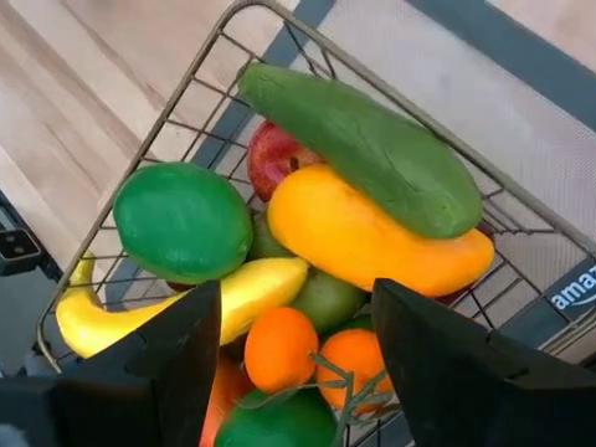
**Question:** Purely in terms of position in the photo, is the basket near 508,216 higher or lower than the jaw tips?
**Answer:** higher

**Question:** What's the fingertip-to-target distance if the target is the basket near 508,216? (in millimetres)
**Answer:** 220

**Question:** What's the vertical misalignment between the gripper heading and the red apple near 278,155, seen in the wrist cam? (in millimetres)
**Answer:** 8 up

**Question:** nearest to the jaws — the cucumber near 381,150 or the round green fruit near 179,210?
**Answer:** cucumber

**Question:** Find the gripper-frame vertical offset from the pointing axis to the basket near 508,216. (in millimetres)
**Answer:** 31 down

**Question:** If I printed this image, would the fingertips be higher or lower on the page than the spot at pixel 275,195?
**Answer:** lower

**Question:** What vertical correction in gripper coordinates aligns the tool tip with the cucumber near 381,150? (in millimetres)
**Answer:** 26 up

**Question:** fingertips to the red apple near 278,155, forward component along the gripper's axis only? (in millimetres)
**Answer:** 160

